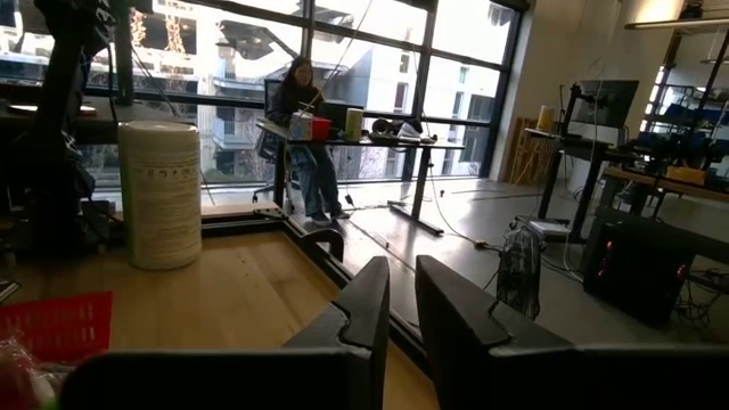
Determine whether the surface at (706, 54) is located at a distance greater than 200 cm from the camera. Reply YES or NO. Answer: YES
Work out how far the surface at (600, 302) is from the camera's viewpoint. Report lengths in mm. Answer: 2414 mm
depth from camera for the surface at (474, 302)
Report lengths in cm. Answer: 7.4 cm
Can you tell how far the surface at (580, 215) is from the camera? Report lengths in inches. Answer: 126.1 in
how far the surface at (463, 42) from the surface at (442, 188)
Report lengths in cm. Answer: 172.9 cm
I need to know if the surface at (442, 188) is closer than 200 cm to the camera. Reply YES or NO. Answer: NO
